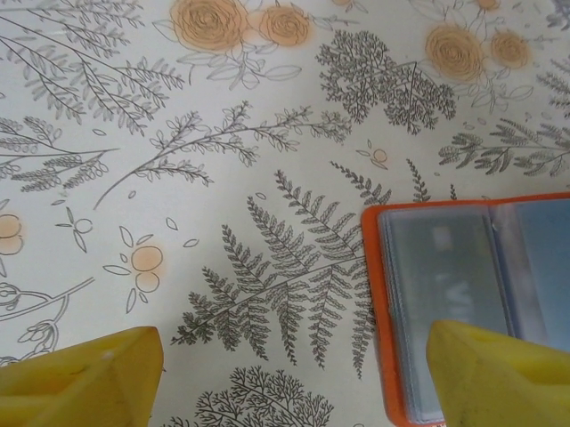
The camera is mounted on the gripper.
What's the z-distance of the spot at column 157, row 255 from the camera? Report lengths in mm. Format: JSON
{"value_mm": 151}

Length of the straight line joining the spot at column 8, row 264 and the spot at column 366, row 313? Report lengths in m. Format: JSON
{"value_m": 0.155}

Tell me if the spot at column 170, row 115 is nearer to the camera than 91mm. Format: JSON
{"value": false}

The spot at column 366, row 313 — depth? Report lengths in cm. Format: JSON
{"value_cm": 16.3}

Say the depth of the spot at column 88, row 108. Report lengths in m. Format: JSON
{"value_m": 0.161}

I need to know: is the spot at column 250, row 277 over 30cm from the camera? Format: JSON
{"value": false}

